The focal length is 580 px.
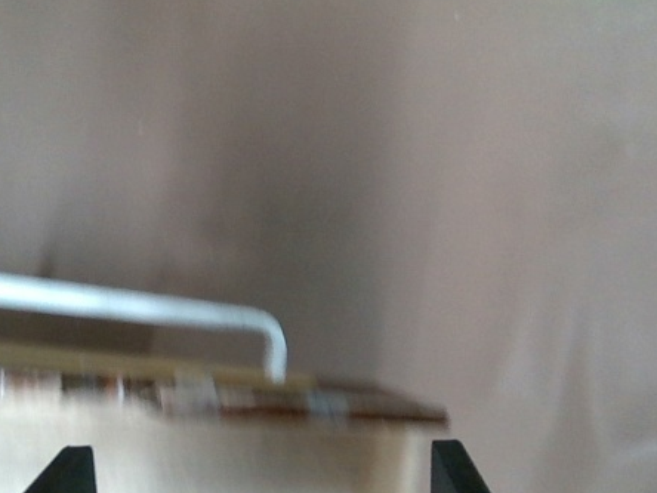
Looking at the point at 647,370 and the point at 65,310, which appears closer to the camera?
the point at 65,310

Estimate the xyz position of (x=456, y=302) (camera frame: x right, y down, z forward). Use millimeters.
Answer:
(114, 51, 521)

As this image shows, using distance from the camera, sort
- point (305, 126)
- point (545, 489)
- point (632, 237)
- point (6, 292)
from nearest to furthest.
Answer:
point (6, 292) < point (305, 126) < point (545, 489) < point (632, 237)

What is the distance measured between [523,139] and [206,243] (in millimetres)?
313

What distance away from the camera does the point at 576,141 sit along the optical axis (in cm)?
57.4

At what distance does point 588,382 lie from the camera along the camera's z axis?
0.583 meters

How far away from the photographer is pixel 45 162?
0.384 m

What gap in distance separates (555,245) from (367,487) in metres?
0.300

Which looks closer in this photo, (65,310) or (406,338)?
(65,310)

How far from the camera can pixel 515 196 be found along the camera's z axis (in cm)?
54.5

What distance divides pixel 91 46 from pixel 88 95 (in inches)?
1.35

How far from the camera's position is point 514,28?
542 mm

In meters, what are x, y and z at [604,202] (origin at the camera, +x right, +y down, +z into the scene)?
(0.275, -0.044, 0.590)

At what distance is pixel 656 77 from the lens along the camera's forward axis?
61.5 centimetres

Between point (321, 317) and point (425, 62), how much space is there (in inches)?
9.32

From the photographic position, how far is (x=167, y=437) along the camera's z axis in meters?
0.364

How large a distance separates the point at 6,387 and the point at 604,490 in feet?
1.895

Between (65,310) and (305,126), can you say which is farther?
(305,126)

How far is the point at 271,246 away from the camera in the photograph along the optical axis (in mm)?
451

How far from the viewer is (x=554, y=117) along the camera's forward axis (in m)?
0.562

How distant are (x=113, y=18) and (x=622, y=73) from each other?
1.603 feet

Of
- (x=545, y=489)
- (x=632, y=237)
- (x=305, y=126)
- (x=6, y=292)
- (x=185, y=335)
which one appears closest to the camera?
(x=6, y=292)

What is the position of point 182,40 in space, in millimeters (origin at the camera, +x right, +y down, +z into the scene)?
(-108, -152, 421)
